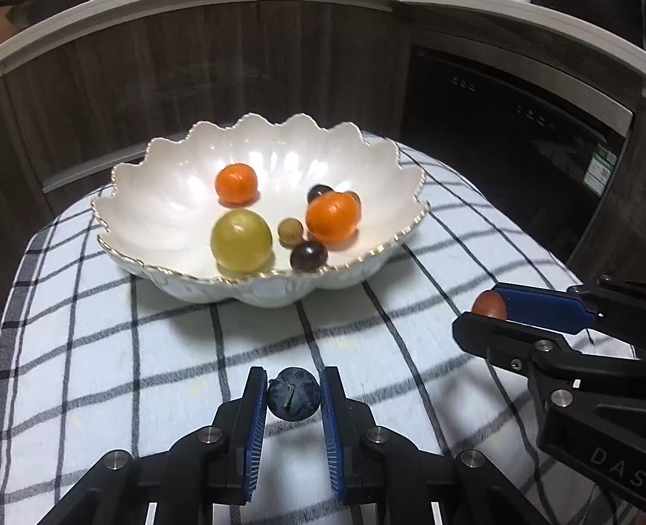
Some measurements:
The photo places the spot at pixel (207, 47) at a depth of 54 centimeters.
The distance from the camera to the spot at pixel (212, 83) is 60 centimeters.
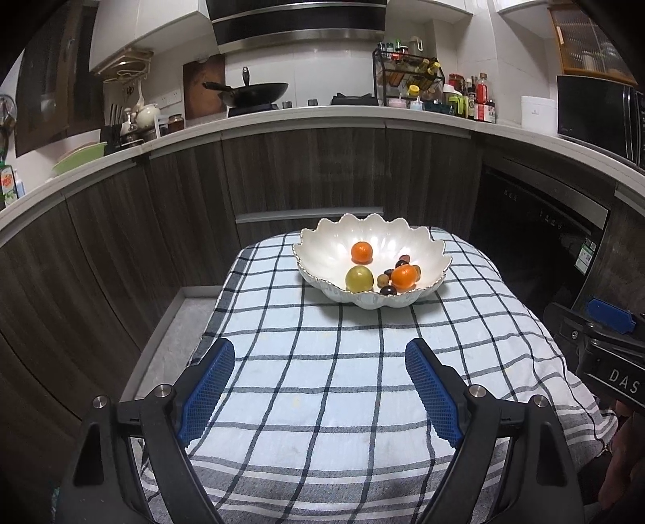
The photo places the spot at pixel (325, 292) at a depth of 37 centimeters.
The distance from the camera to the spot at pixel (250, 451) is 21 centimeters.
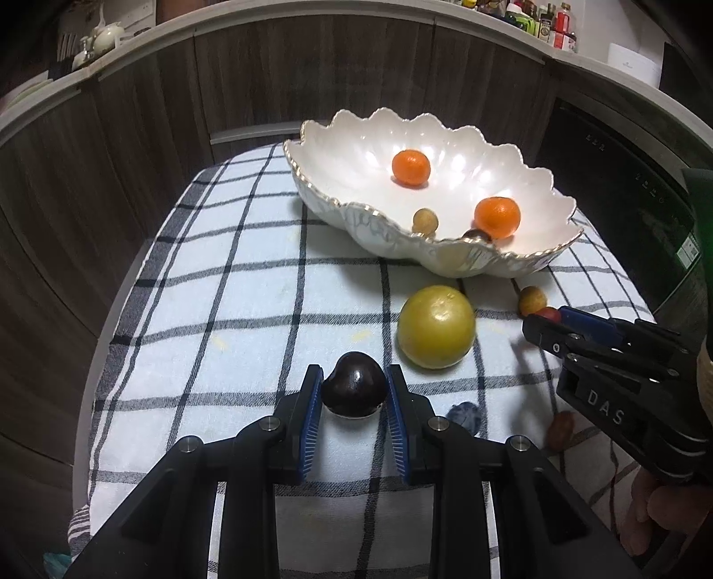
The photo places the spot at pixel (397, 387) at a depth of 10 centimeters.
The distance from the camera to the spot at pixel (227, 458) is 6 centimeters.
